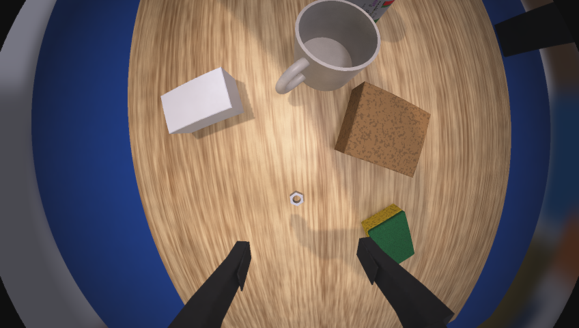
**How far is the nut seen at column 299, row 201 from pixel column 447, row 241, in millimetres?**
Somewhere around 310 millimetres.

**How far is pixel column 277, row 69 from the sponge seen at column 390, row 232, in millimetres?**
Somewhere around 257 millimetres.

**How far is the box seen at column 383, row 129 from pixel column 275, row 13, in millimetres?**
Somewhere around 206 millimetres.

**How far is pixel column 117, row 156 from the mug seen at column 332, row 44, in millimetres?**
Somewhere around 1663 millimetres.

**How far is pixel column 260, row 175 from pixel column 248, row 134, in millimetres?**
Somewhere around 54 millimetres.

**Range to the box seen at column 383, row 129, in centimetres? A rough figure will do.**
Estimated at 19 centimetres.

